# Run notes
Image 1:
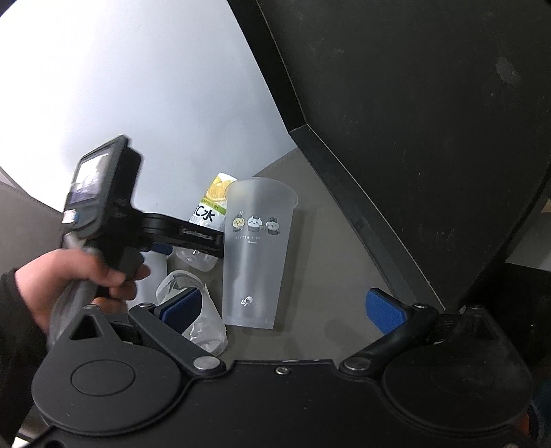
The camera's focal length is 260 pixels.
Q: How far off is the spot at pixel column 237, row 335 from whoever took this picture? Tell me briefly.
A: About 23.9 centimeters.
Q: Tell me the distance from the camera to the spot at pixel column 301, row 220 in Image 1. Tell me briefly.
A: Close to 31.1 centimeters.
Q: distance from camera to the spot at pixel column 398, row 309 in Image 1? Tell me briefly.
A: Around 9.7 centimeters.
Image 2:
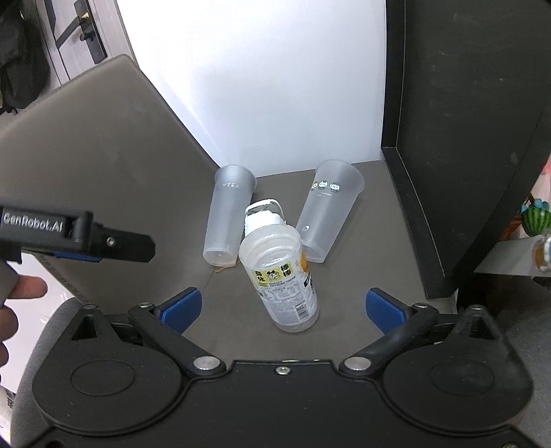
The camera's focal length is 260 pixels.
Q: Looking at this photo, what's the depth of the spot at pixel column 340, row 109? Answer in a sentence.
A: The spot at pixel column 340, row 109 sits about 42.7 centimeters away.
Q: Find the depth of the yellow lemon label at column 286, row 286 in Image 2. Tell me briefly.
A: 22.1 centimeters.
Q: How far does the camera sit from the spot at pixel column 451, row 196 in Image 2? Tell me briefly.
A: Looks like 24.1 centimeters.
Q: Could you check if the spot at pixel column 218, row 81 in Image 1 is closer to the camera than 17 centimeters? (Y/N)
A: N.
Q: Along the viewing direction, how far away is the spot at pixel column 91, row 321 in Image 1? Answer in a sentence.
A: The camera is 7.1 centimeters from the spot at pixel column 91, row 321 in Image 1.
